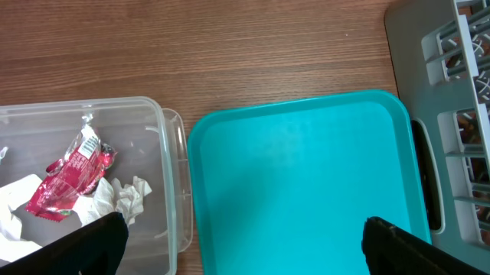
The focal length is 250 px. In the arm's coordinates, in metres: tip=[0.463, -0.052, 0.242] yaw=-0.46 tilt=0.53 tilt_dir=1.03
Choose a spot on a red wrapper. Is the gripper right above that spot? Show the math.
Red wrapper: at (75, 173)
Where the gripper would land: (235, 175)
Offset right in the image ≈ -0.194 m
Offset up in the image ≈ 0.004 m
Image right, in the arm's axes = (cos(yaw), sin(yaw)) = (cos(-0.46), sin(-0.46)) = (0.896, -0.444)
Image up, in the arm's axes = (-sin(yaw), cos(yaw)) = (0.444, 0.896)
Move = offset right * image right + offset up * image up = -0.194 * (0.896, -0.444) + 0.004 * (0.444, 0.896) = (-0.172, 0.090) m
New position = tip + move = (0.463, -0.052) + (-0.172, 0.090) = (0.291, 0.038) m
Distance to move = sqrt((-0.172)^2 + 0.090^2) = 0.194 m
Lined up (within 0.02 m)? 0.194 >= 0.02, so no
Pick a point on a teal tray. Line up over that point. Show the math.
Teal tray: at (303, 163)
Where the gripper would land: (235, 175)
Offset right in the image ≈ 0.093 m
Offset up in the image ≈ 0.018 m
Image right, in the arm's axes = (cos(yaw), sin(yaw)) = (cos(-0.46), sin(-0.46)) = (0.896, -0.444)
Image up, in the arm's axes = (-sin(yaw), cos(yaw)) = (0.444, 0.896)
Move = offset right * image right + offset up * image up = 0.093 * (0.896, -0.444) + 0.018 * (0.444, 0.896) = (0.091, -0.025) m
New position = tip + move = (0.463, -0.052) + (0.091, -0.025) = (0.554, -0.077) m
Distance to move = sqrt(0.091^2 + (-0.025)^2) = 0.094 m
Lined up before the move (within 0.02 m)? 0.094 >= 0.02, so no
